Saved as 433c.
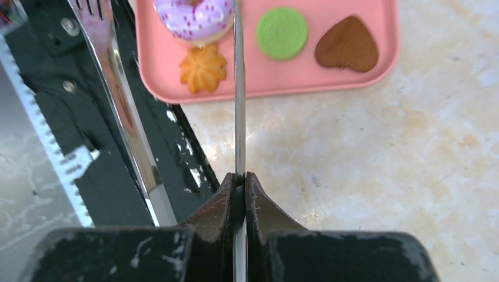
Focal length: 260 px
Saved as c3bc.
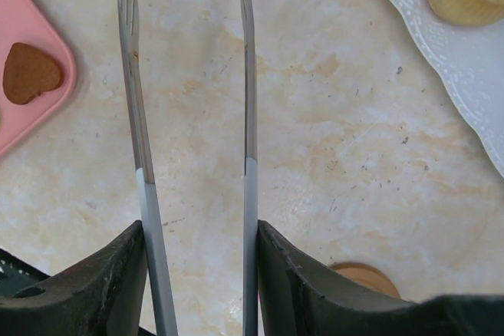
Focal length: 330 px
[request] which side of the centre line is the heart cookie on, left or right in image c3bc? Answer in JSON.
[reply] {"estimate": "left"}
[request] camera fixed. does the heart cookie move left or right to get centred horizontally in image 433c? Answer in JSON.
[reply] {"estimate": "left"}
